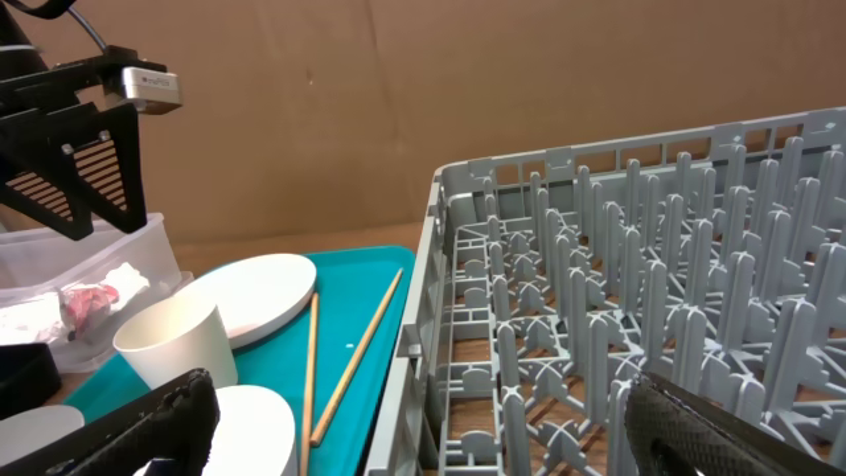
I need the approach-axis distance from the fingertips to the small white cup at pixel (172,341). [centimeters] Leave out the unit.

17.9

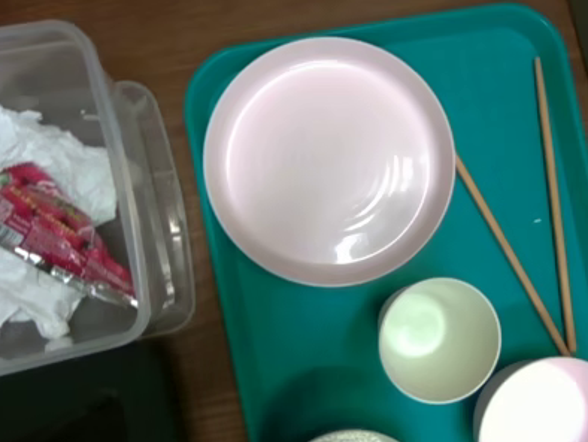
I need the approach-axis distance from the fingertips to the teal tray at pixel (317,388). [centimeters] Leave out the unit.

21.5

